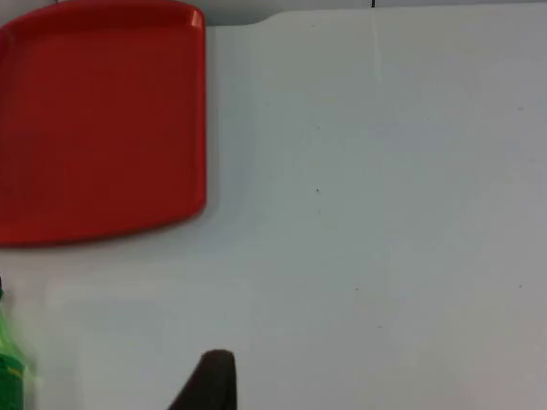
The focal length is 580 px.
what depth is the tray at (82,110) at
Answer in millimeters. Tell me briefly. The distance between the lens and the tray at (82,110) is 623 mm.
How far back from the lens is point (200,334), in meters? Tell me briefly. In this image, the depth of point (200,334) is roughly 0.437 m.
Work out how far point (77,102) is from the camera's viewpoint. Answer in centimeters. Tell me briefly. From where the picture was taken, point (77,102) is about 63.3 cm away.
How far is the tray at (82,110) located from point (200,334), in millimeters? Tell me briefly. Point (200,334) lies at a distance from the tray at (82,110) of about 310 mm.
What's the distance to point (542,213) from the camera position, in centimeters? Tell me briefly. Point (542,213) has a depth from the camera of 50.1 cm.
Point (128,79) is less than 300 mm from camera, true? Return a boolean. False
